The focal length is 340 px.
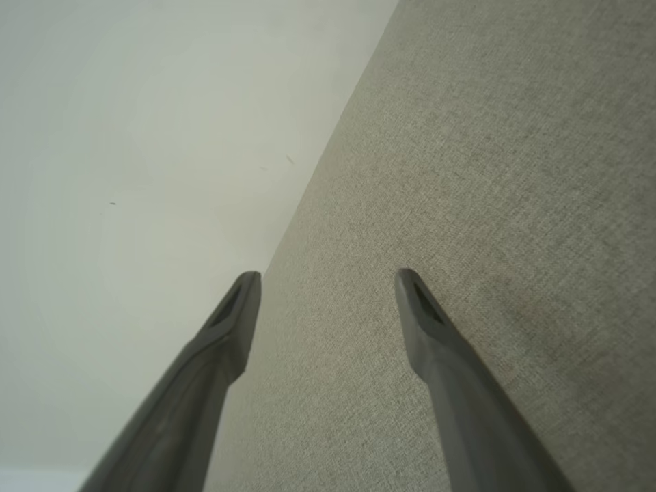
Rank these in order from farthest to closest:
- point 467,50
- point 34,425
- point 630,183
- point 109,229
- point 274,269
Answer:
1. point 34,425
2. point 109,229
3. point 274,269
4. point 467,50
5. point 630,183

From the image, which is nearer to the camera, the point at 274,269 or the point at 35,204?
the point at 274,269

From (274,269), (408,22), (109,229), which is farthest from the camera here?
(109,229)

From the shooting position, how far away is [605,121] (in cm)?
11.1

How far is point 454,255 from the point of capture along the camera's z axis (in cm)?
15.5

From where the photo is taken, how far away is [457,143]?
0.172 meters

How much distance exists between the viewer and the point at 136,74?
449 millimetres

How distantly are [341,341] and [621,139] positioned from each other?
174 millimetres

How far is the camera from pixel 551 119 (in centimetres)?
12.9

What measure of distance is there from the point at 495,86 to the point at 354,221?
4.82 inches

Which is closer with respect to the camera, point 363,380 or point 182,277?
point 363,380

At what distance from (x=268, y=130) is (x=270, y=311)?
0.298 meters

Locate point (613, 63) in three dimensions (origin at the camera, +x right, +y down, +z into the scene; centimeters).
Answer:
(10.3, -6.6, 11.3)

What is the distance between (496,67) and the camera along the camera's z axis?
0.162 meters

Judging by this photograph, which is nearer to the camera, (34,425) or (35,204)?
(35,204)

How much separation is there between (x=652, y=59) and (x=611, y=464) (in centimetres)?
12.9

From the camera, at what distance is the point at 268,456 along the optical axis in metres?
0.267

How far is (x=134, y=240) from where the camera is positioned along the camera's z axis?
58.7cm

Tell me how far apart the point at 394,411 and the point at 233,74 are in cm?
47.4

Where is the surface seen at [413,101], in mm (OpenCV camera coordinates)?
(57, -96, 221)

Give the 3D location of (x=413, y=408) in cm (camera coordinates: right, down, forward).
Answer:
(4.0, 7.6, 15.6)

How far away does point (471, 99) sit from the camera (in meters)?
0.172

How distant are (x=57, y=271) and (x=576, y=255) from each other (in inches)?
29.44
